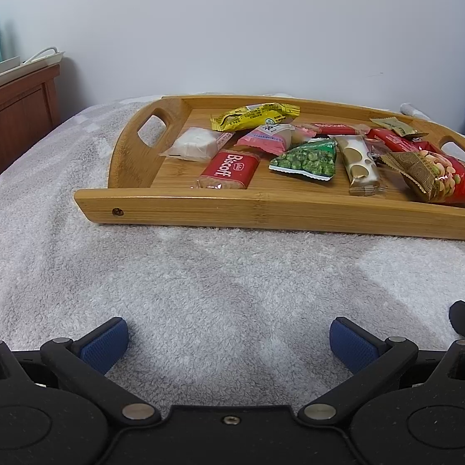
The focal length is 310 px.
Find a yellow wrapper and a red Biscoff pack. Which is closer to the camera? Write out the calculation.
Yellow wrapper: at (254, 116), depth ~ 27.0 cm
Red Biscoff pack: at (229, 170), depth ~ 22.9 cm
Compare the depths: 22.9 < 27.0
Closer: red Biscoff pack
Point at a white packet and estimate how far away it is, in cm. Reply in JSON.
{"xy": [194, 143], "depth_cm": 24.7}
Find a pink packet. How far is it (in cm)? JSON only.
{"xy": [266, 137], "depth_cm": 25.1}
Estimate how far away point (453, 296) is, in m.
0.16
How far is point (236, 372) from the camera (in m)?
0.14
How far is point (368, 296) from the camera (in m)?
0.17
